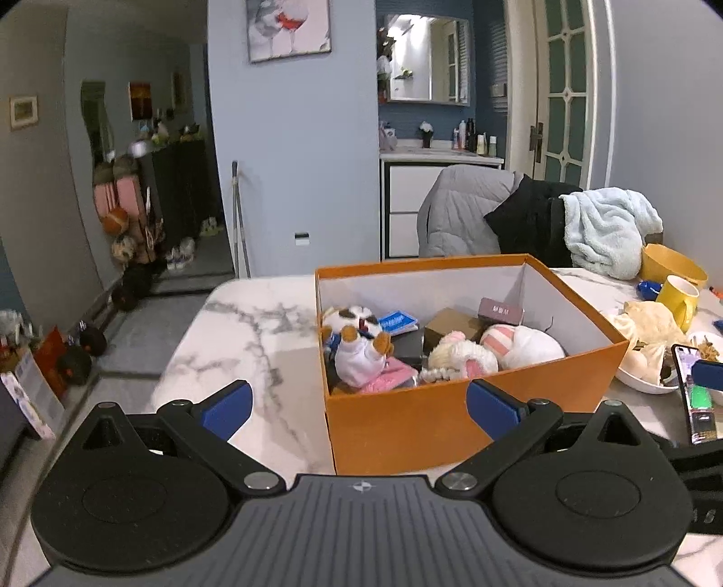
Q: The spot at (376,188) is how far from the spot at (366,434) in millimetres? Tell me briefly.
A: Estimated: 1776 mm.
Q: How much further from the camera does the pink-striped plush at (519,346) appear to be than the plush dog at (357,343) in millimetres? Tell me briefly.
A: 47 mm farther.
Q: How much deeper does the blue card at (397,322) sit in the image than the spot at (375,381) in millimetres? Tell me briefly.
A: Around 106 mm deeper.
Q: what is distance of the orange box at (406,425) to the camera
Use millimetres. Answer in a sentence.
A: It's roughly 246 mm from the lens.
Q: Taking the white plush at (461,357) as the reference, how far behind it is the spot at (376,188) in depth in millimetres? Tell me briefly.
A: Approximately 1537 mm.
Q: Measure the orange box at (406,425) to the plush dog at (357,343), straight line. Use millimetres. Answer in a sentence.
A: It comes to 86 mm.
